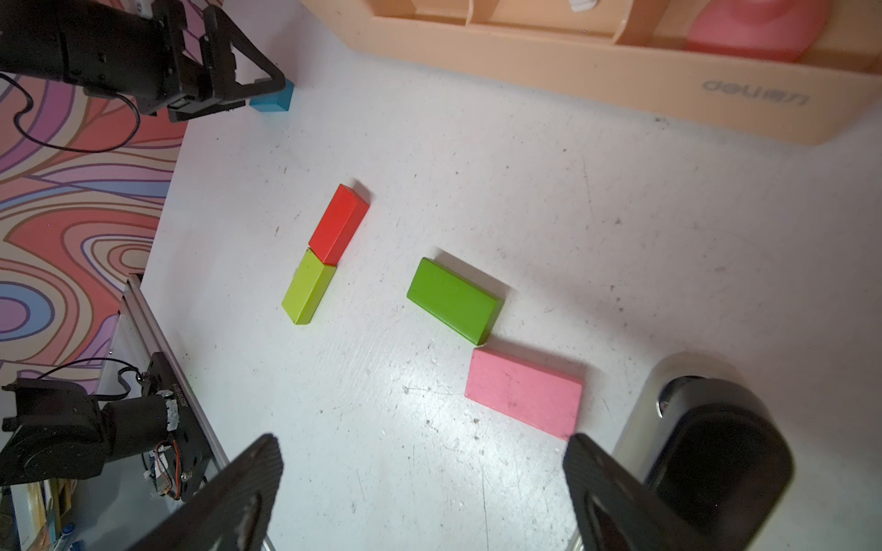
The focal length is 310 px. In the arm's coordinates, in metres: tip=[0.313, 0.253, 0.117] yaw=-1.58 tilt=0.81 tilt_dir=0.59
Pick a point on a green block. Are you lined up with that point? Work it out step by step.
Green block: pixel (442, 293)
Where the gripper would land if it went straight down: (513, 399)
Offset right in the picture ~ -0.044 m
Offset up in the picture ~ 0.058 m
Picture right, in the arm's axes = (cos(yaw), sin(yaw)) = (cos(-1.58), sin(-1.58)) = (-0.009, -1.000)
Picture up, in the arm's axes = (-sin(yaw), cos(yaw)) = (1.000, -0.009)
Move = offset right * picture right + offset up * picture up = -0.044 * (-0.009, -1.000) + 0.058 * (1.000, -0.009) = (0.058, 0.043) m
Goal = tip + move = (0.313, 0.253) + (0.058, 0.043) = (0.371, 0.296) m
Length of the move = sqrt(0.058**2 + 0.043**2) = 0.072 m
Lined up (within 0.02 m)? 0.072 >= 0.02, so no
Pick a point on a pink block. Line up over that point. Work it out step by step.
Pink block: pixel (531, 393)
Where the gripper would land if it went straight down: (513, 399)
Offset right in the picture ~ 0.010 m
Offset up in the picture ~ 0.004 m
Picture right, in the arm's axes = (cos(yaw), sin(yaw)) = (cos(-1.58), sin(-1.58)) = (-0.009, -1.000)
Picture up, in the arm's axes = (-sin(yaw), cos(yaw)) = (1.000, -0.009)
Move = offset right * picture right + offset up * picture up = 0.010 * (-0.009, -1.000) + 0.004 * (1.000, -0.009) = (0.004, -0.010) m
Goal = tip + move = (0.313, 0.253) + (0.004, -0.010) = (0.317, 0.243) m
Length of the move = sqrt(0.004**2 + (-0.010)**2) = 0.011 m
Lined up already (within 0.02 m)? 0.011 < 0.02, so yes
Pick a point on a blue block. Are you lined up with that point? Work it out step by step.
Blue block: pixel (274, 102)
Where the gripper would land if it went straight down: (513, 399)
Offset right in the picture ~ -0.240 m
Offset up in the picture ~ 0.259 m
Picture right, in the arm's axes = (cos(yaw), sin(yaw)) = (cos(-1.58), sin(-1.58)) = (-0.009, -1.000)
Picture up, in the arm's axes = (-sin(yaw), cos(yaw)) = (1.000, -0.009)
Move = offset right * picture right + offset up * picture up = -0.240 * (-0.009, -1.000) + 0.259 * (1.000, -0.009) = (0.261, 0.238) m
Goal = tip + move = (0.313, 0.253) + (0.261, 0.238) = (0.574, 0.491) m
Length of the move = sqrt(0.261**2 + 0.238**2) = 0.353 m
Lined up (within 0.02 m)? 0.353 >= 0.02, so no
